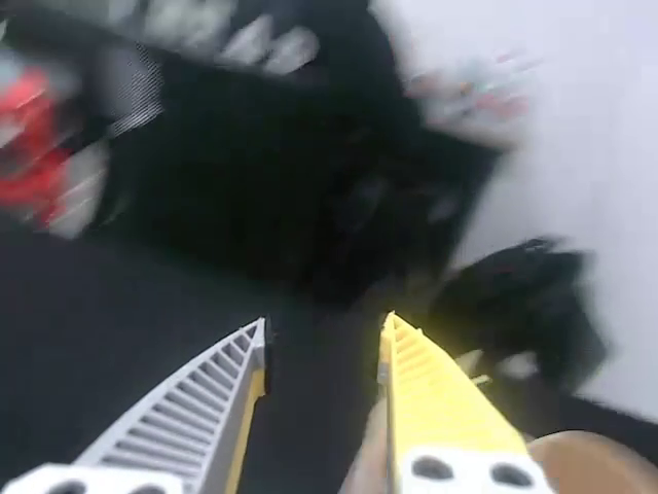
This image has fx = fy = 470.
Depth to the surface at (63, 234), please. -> Approximately 56.4 cm.
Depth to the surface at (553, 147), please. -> Approximately 97.7 cm.
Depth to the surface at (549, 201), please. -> Approximately 101.0 cm.
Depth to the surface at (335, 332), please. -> Approximately 53.8 cm.
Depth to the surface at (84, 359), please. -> Approximately 42.9 cm.
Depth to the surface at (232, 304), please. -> Approximately 53.4 cm.
